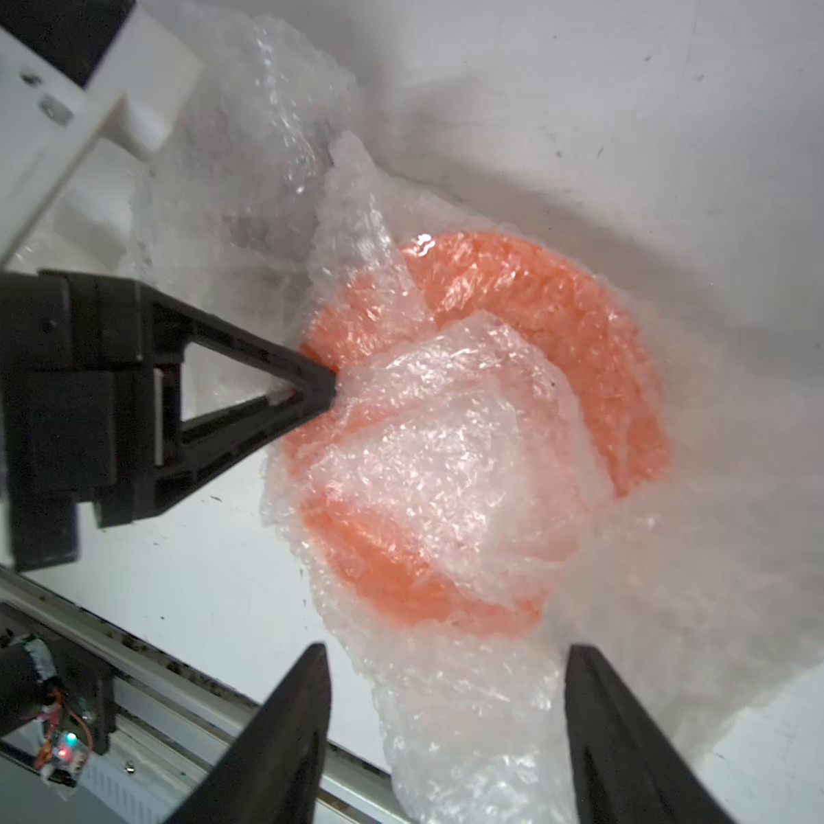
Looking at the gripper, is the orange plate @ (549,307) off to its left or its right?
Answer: right
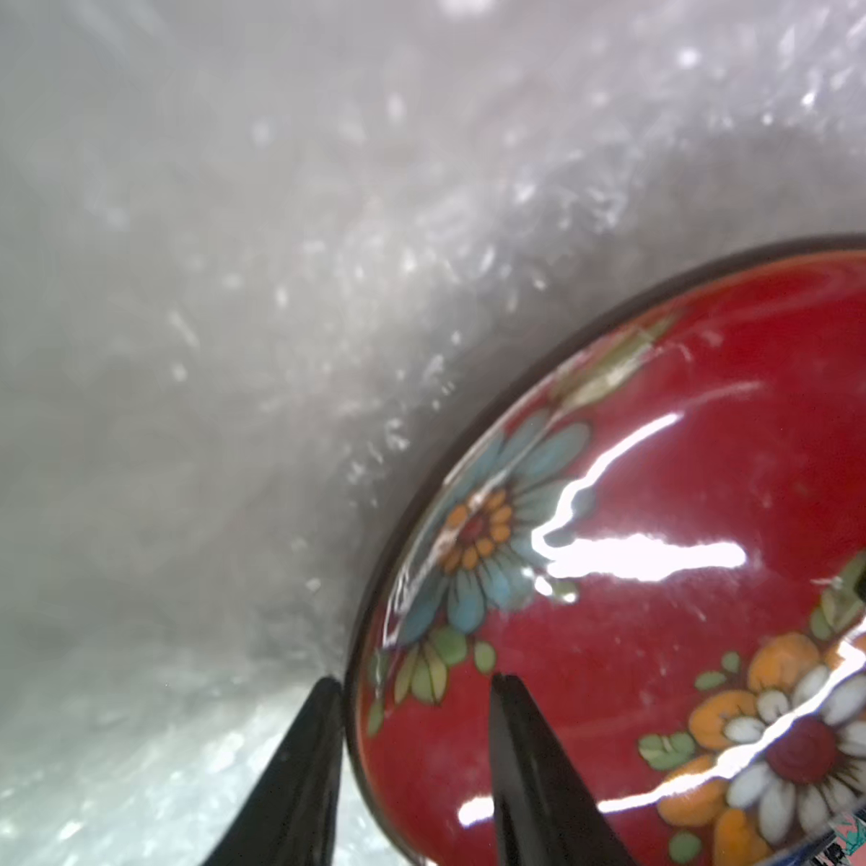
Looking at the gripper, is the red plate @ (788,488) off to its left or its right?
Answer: right
